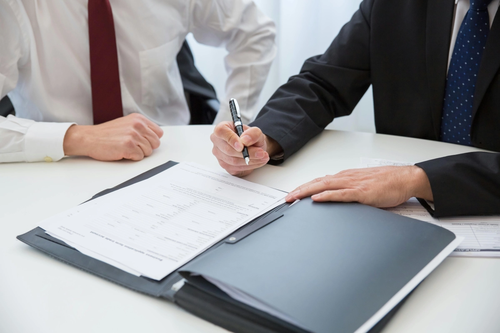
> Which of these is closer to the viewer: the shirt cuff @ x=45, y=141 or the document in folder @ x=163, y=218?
The document in folder
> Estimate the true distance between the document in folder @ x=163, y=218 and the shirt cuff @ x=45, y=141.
30 centimetres
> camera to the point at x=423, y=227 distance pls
68 centimetres
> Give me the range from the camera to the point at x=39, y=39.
106 centimetres
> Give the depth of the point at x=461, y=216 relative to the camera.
75 centimetres
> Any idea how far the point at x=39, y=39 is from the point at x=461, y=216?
76 centimetres
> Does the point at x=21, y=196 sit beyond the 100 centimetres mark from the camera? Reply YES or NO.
NO
